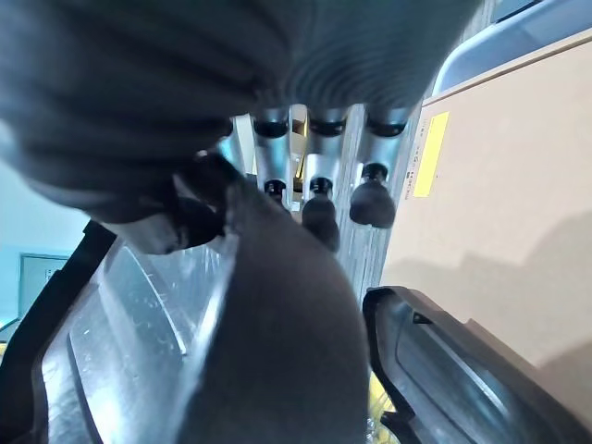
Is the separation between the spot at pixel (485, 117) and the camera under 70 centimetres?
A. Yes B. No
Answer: A. Yes
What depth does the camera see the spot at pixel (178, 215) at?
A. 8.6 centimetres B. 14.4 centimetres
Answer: A. 8.6 centimetres
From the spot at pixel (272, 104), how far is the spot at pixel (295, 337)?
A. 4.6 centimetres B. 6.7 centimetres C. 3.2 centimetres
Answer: B. 6.7 centimetres
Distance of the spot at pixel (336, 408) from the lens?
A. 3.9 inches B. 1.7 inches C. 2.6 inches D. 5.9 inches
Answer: C. 2.6 inches
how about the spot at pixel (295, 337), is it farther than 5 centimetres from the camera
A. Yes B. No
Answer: A. Yes
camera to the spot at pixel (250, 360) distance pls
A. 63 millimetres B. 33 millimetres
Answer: A. 63 millimetres
